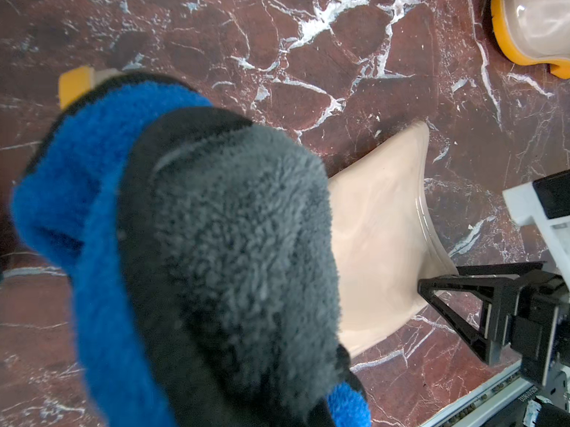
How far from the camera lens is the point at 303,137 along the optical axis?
0.222 metres

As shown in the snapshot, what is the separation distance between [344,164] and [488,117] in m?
0.244

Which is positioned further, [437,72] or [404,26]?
[437,72]

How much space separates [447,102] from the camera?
30.4 cm

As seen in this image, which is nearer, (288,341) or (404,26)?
(288,341)

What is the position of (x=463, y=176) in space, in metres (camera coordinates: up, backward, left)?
(0.043, -0.319, -0.221)

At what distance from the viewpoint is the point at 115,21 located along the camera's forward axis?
160 mm

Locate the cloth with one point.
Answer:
(104,174)

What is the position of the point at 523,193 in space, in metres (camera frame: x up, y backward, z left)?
(0.015, -0.211, -0.194)

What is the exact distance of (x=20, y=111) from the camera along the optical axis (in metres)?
0.140

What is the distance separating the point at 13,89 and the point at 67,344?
149mm

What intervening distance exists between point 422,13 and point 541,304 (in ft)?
0.947

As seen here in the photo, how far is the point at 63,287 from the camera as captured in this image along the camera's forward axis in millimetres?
151

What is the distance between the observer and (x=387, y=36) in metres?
0.262

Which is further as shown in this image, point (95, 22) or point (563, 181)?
point (563, 181)

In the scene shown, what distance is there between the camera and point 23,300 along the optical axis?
14.2cm

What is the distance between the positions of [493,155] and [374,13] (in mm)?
240

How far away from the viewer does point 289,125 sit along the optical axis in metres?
0.216
